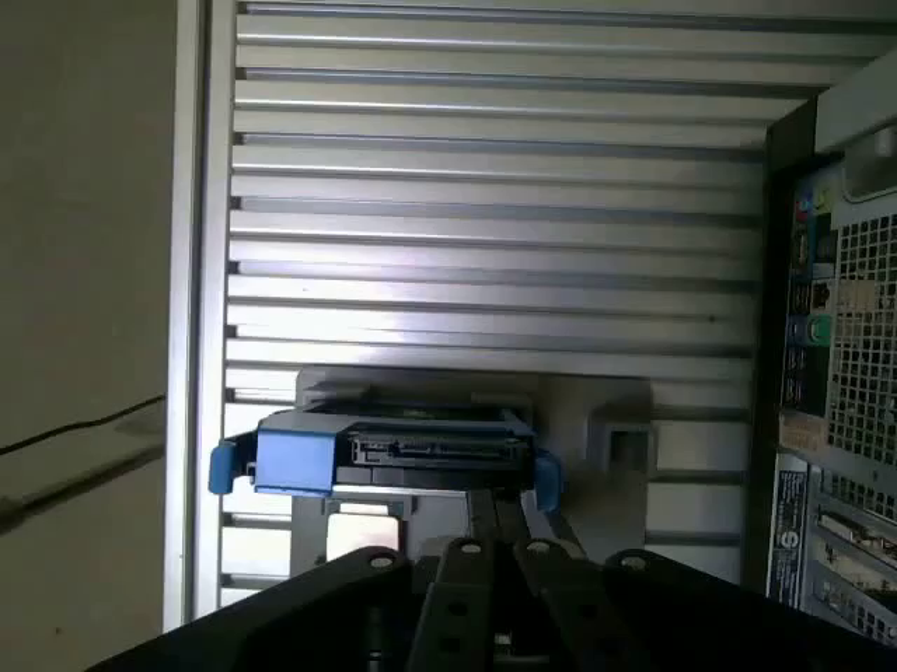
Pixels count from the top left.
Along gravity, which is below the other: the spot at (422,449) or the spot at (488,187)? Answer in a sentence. The one that's lower is the spot at (488,187).
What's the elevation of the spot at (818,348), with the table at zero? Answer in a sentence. Measured up from the table, the spot at (818,348) is at 5.4 cm.
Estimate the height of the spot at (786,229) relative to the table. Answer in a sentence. Measured up from the table, the spot at (786,229) is at 1.9 cm.
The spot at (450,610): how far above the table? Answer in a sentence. The spot at (450,610) is 25.3 cm above the table.
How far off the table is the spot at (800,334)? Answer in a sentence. The spot at (800,334) is 3.8 cm above the table.
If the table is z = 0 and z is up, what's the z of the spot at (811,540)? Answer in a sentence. The spot at (811,540) is 5.2 cm above the table.
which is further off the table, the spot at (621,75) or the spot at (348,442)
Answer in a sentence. Of the spot at (621,75) and the spot at (348,442), the spot at (348,442) is higher.
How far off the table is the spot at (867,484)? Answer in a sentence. The spot at (867,484) is 9.3 cm above the table.
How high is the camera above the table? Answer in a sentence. The lens's height over the table is 34.3 cm.
